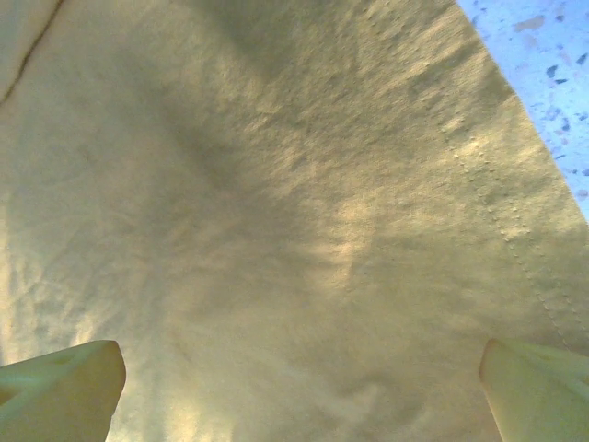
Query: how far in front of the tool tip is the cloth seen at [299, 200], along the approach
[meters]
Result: 0.059 meters
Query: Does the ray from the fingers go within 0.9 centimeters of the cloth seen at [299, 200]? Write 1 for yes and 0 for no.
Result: 0
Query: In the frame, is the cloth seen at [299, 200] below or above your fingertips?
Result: above
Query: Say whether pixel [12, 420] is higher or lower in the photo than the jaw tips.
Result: lower
